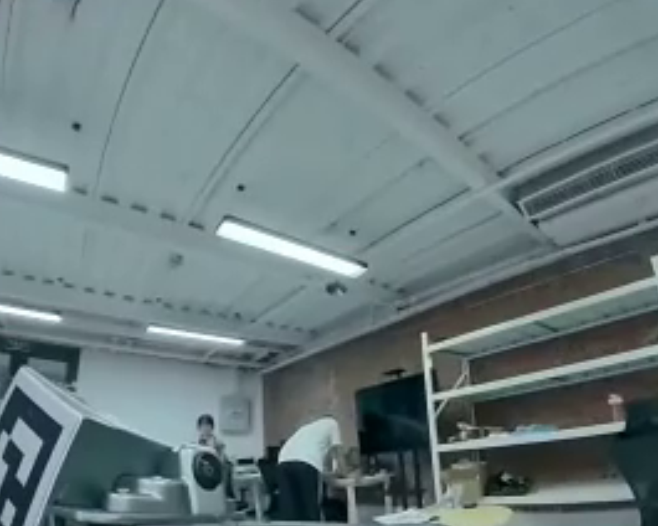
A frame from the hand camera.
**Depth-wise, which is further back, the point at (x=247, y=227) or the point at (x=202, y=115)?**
The point at (x=247, y=227)

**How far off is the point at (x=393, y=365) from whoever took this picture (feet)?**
Roughly 12.8 feet

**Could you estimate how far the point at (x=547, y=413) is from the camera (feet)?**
Roughly 7.4 feet

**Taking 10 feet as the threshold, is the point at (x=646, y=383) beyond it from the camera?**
No

